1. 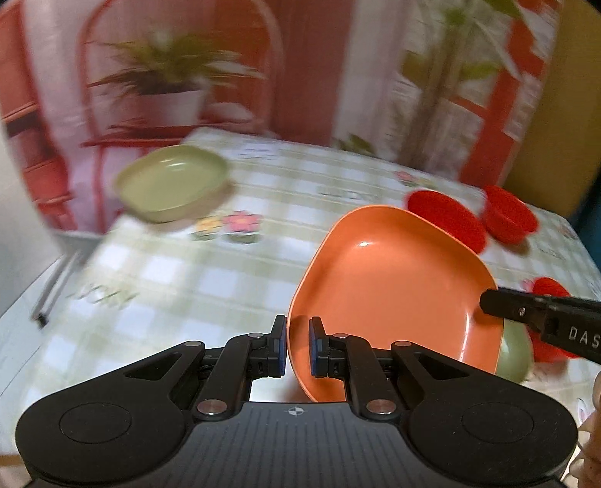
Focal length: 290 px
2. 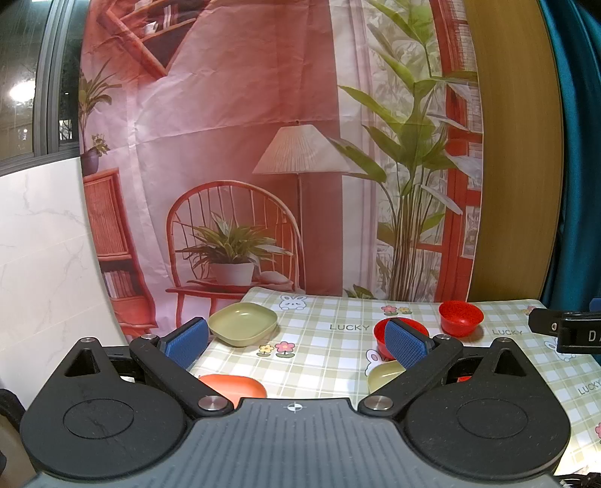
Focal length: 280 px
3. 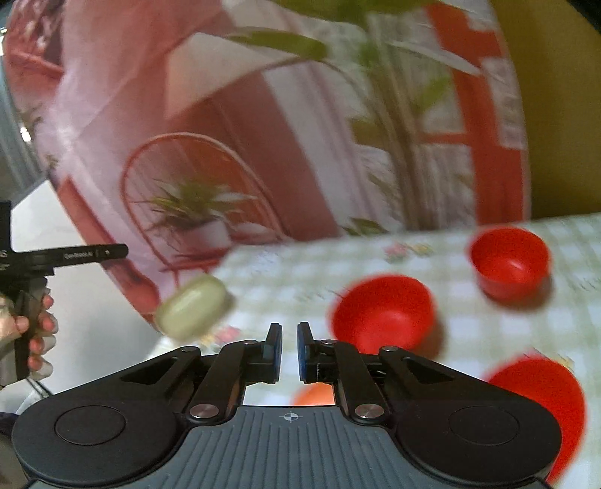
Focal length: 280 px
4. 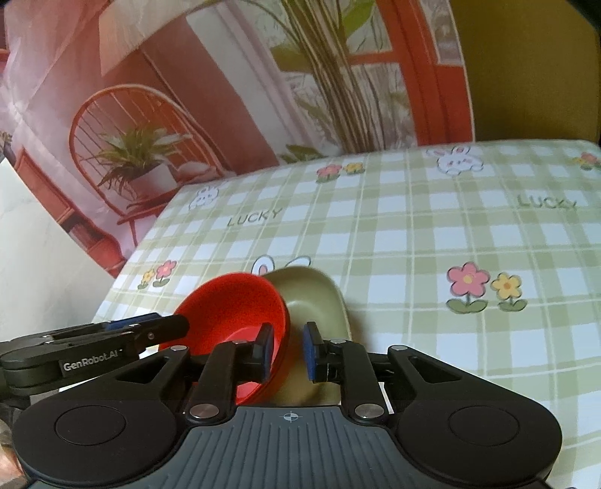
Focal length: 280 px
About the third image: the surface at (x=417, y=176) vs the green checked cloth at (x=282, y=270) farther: green checked cloth at (x=282, y=270)
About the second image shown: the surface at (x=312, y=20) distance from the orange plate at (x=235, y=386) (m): 0.781
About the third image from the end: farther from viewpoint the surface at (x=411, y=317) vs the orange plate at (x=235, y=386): surface at (x=411, y=317)
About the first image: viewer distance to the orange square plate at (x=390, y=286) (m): 0.176
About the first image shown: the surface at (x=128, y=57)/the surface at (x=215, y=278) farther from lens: surface at (x=128, y=57)
